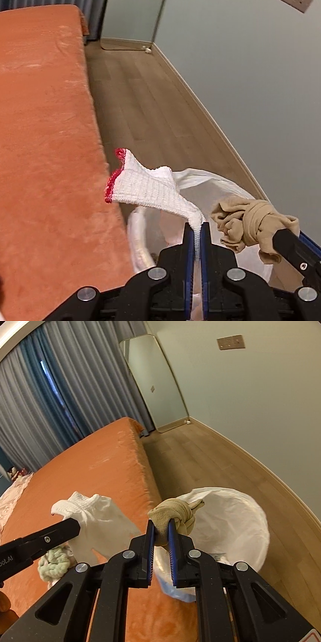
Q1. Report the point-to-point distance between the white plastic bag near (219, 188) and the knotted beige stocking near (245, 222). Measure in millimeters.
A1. 257

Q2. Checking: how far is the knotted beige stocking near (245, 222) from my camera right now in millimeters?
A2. 179

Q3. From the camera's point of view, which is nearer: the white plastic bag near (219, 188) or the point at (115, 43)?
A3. white plastic bag near (219, 188)

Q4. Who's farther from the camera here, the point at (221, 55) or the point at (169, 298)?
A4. point at (221, 55)

